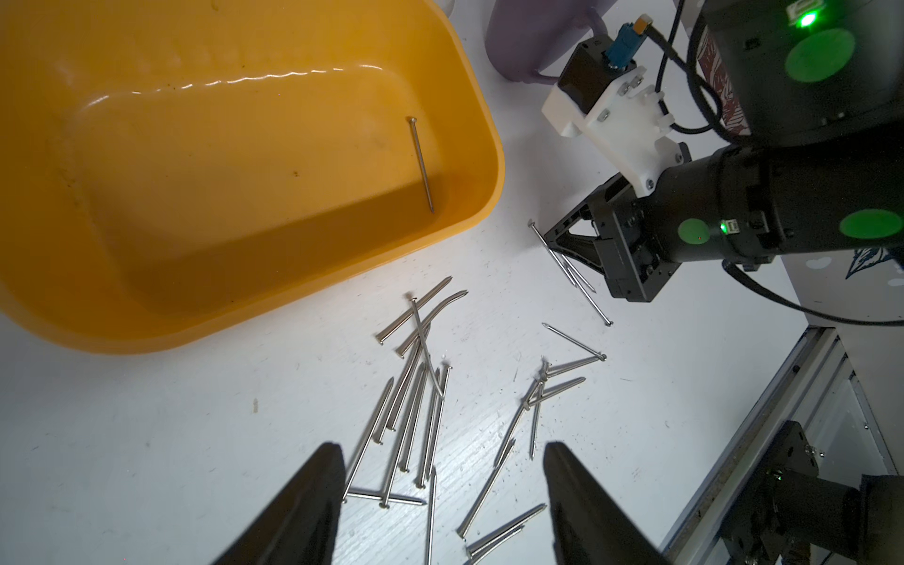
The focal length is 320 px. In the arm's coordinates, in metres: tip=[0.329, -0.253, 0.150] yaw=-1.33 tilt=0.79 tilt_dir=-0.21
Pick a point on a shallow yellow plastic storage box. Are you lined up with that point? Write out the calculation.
Shallow yellow plastic storage box: at (212, 173)
Going straight down, the gripper lands at: (366, 397)
Error right in the image ≈ -0.104 m
Error up in the image ≈ 0.131 m
Image right, in the arm's axes = (cos(yaw), sin(yaw)) = (cos(-1.33), sin(-1.33)) = (0.238, -0.971)
Image up, in the arm's axes = (-sin(yaw), cos(yaw)) = (0.971, 0.238)
Move = error right × image right + error up × image up = -0.104 × (0.238, -0.971) + 0.131 × (0.971, 0.238) = (0.102, 0.132) m
New position = tip + move = (0.329, -0.253) + (0.102, 0.132) = (0.431, -0.121) m
Length of the move = √(0.102² + 0.132²) = 0.167 m
Lined up (within 0.02 m)? 0.167 ≥ 0.02, so no
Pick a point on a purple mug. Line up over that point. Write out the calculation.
Purple mug: at (535, 30)
Going straight down, the gripper lands at: (366, 397)
Error right in the image ≈ 0.109 m
Error up in the image ≈ 0.270 m
Image right, in the arm's axes = (cos(yaw), sin(yaw)) = (cos(-1.33), sin(-1.33)) = (0.238, -0.971)
Image up, in the arm's axes = (-sin(yaw), cos(yaw)) = (0.971, 0.238)
Move = error right × image right + error up × image up = 0.109 × (0.238, -0.971) + 0.270 × (0.971, 0.238) = (0.288, -0.042) m
New position = tip + move = (0.329, -0.253) + (0.288, -0.042) = (0.617, -0.295) m
Length of the move = √(0.288² + (-0.042)²) = 0.291 m
Lined up before moving (within 0.02 m)? 0.291 ≥ 0.02, so no
